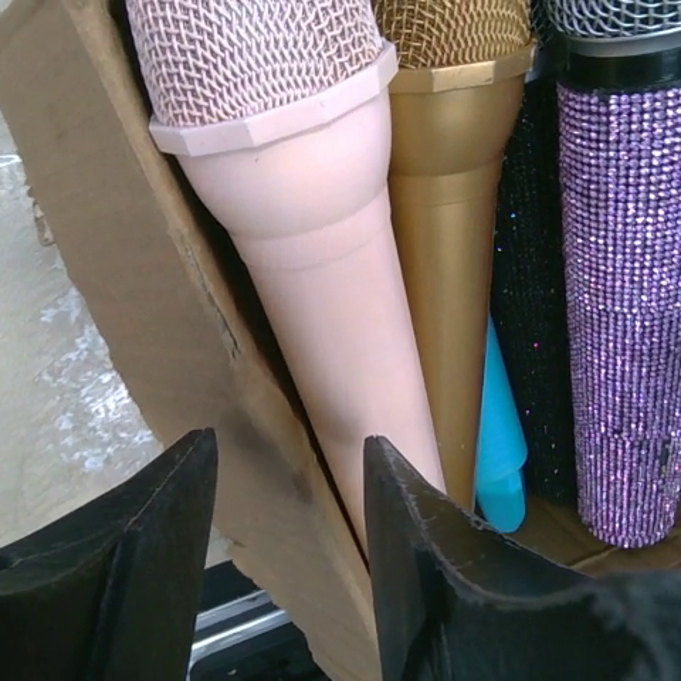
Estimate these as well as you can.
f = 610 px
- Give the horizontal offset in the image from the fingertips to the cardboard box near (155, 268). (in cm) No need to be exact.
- left: 3 cm
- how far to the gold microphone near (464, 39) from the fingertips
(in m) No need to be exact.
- 0.10 m
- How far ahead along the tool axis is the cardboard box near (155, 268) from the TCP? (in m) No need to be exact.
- 0.02 m
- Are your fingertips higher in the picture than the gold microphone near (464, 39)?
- no
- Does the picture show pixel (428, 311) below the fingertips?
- no
